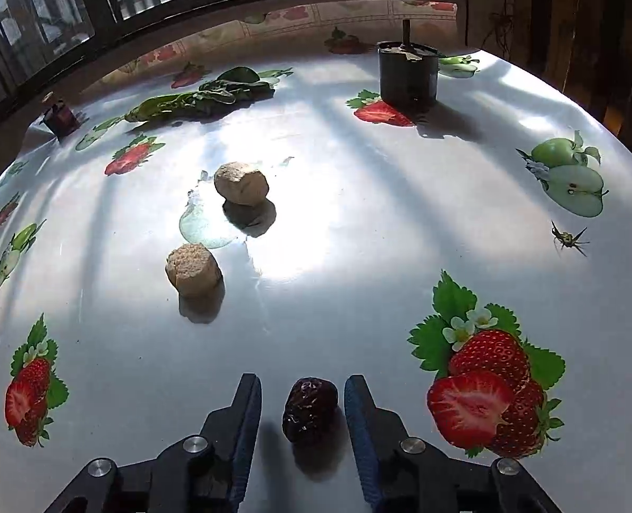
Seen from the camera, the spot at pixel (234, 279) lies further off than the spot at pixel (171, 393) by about 4.0 centimeters.
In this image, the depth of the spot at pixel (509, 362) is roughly 12.1 centimeters.
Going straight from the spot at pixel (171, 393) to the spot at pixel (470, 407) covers 13.3 centimeters.
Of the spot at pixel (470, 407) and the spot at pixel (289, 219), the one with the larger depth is the spot at pixel (289, 219).
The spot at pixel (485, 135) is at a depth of 24.5 centimeters.
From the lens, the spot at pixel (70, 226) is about 23.4 centimeters away.
